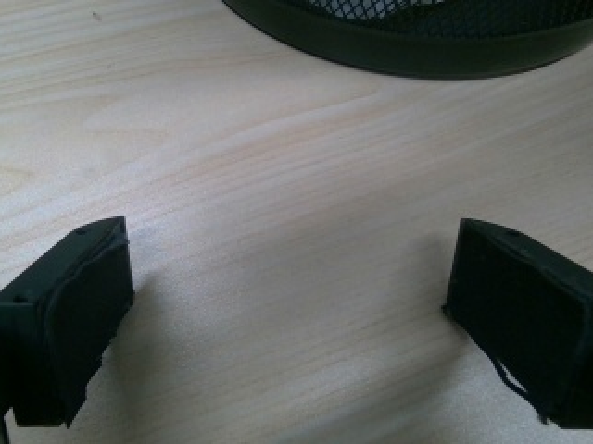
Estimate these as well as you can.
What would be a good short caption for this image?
Open gripper above a wood-grain tabletop

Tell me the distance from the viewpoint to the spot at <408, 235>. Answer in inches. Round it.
Roughly 5 inches from the viewpoint.

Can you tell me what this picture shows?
A gripper's two dark fingers are open over a pale wood-grain surface, with the rim of a dark mesh container at the top edge.

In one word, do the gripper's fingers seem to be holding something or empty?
Empty

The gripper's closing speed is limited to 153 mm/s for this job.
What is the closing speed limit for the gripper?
The gripper's closing speed is limited to 153 mm/s.

